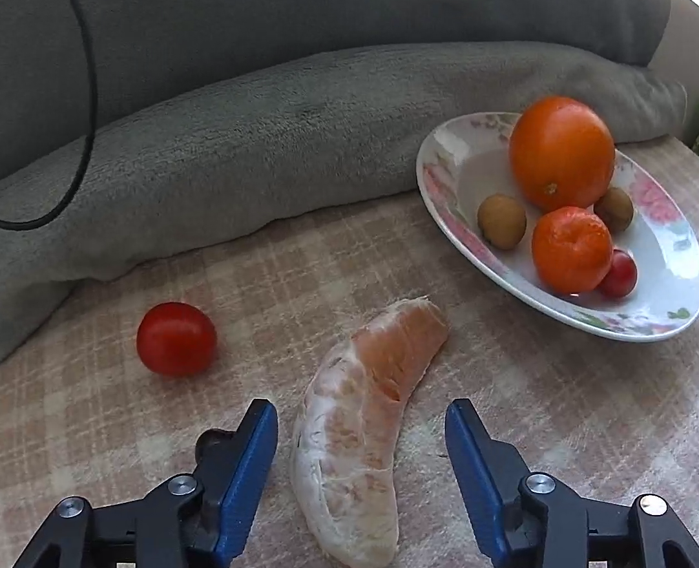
Q: Please tell me the depth of the checked pink cloth @ [596, 426] as seen from the camera. (Unit: inches) Just the number.
A: 5.5
Q: how far away is the peeled pomelo segment @ [364, 432] from the camera in this shot
(Unit: inches) Just the number.
A: 4.9
Q: the red cherry tomato @ [176, 338] vs the folded grey blanket @ [273, 135], which is further away
A: folded grey blanket
Q: What's the straight distance from the checked pink cloth @ [596, 426] over to the folded grey blanket @ [273, 135], in inches? Just the number.
A: 7.6
Q: Estimate the camera's range to point [561, 13]. (Unit: inches) Just the number.
A: 8.9
Q: From the camera, how far is point [110, 185], in inches? Just the number.
A: 5.7
Q: Measure how much further back point [420, 428] is relative to point [362, 492]. (Unit: inches) Just the number.
A: 1.2
Q: Tell me how far into the scene point [111, 274] sits, measured from the camera. (Unit: inches) Just the number.
A: 7.0
